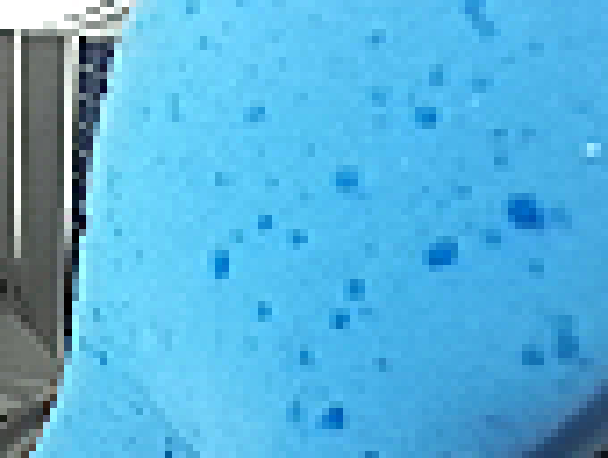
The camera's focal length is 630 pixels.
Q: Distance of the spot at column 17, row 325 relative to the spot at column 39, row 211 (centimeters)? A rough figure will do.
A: ~23 centimeters
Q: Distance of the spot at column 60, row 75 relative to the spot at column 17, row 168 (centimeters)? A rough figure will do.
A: ~19 centimeters
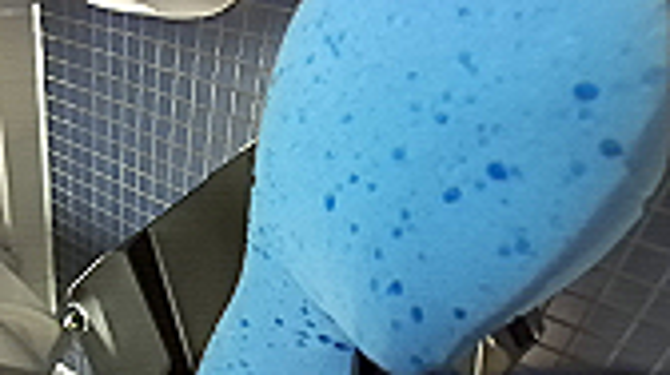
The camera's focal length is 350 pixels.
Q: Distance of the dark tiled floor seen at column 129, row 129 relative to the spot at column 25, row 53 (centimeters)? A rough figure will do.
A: ~39 centimeters
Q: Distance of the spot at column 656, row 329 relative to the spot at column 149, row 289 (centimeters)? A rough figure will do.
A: ~73 centimeters
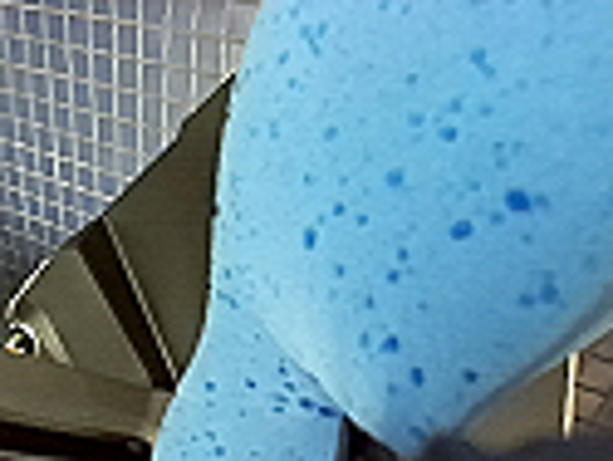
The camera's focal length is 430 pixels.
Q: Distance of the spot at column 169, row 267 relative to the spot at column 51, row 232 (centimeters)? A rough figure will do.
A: ~63 centimeters
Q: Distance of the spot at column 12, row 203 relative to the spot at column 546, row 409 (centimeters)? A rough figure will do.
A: ~107 centimeters
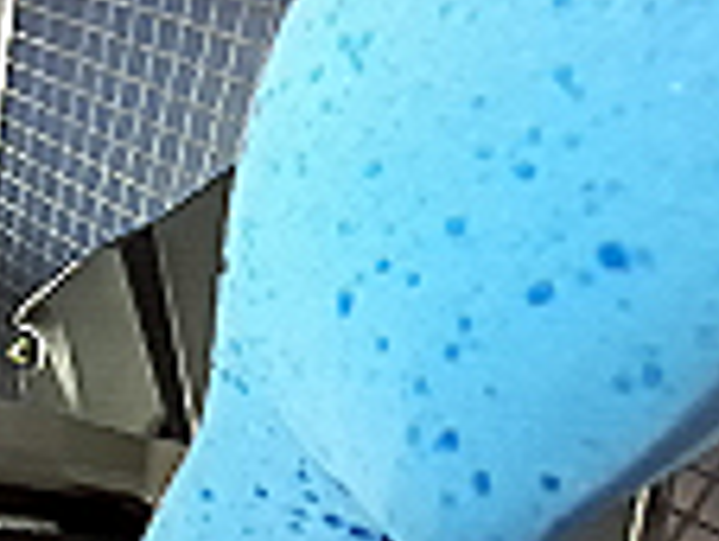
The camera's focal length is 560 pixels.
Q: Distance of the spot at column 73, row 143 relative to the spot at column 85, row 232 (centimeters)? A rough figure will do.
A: ~16 centimeters
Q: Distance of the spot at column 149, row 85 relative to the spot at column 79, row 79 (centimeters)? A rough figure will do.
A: ~18 centimeters
